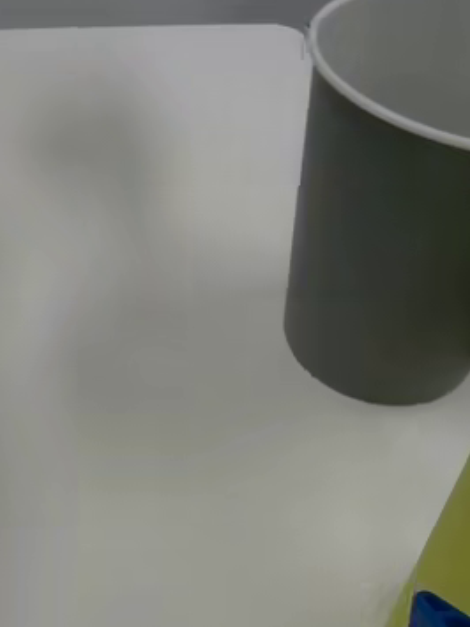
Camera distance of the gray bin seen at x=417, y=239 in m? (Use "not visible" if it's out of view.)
approximately 0.428 m

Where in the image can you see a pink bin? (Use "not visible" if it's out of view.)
not visible

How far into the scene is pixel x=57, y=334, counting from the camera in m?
approximately 0.562 m

